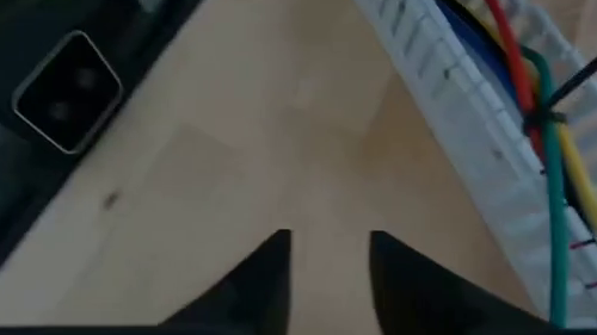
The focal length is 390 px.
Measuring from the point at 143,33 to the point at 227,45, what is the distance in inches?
1.77

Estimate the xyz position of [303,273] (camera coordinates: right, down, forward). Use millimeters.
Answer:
(2, 48, 174)

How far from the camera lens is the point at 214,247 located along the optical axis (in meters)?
0.178

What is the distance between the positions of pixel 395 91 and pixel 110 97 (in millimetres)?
145

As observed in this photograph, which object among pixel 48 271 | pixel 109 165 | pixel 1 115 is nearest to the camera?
pixel 1 115

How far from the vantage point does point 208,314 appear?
0.061 m

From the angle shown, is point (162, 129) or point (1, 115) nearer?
point (1, 115)

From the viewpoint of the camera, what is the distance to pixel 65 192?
0.613 feet

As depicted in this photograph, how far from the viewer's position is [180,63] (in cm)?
21.7

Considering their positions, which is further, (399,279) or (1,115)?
(1,115)

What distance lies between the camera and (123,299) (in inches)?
6.63

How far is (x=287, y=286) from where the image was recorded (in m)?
0.087

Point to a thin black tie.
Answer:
(540, 117)

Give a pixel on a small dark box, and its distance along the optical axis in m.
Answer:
(66, 91), 0.160 m

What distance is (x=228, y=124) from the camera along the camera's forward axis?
20.2 centimetres

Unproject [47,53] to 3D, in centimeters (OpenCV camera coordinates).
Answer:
(-9.7, -4.4, 14.9)

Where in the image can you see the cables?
(555, 204)

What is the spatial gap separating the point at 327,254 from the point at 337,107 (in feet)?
0.254

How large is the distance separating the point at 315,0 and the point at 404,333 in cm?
20.6

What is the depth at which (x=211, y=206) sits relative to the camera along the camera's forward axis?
7.30 inches
